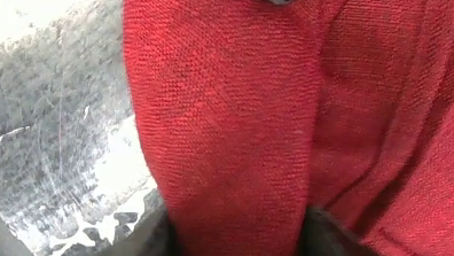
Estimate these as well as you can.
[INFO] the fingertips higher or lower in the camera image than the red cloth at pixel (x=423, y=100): lower
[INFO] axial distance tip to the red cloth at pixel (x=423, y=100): 1.7 cm
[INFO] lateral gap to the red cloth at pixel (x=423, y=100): right 5.4 cm
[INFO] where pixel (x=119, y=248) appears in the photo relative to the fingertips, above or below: below
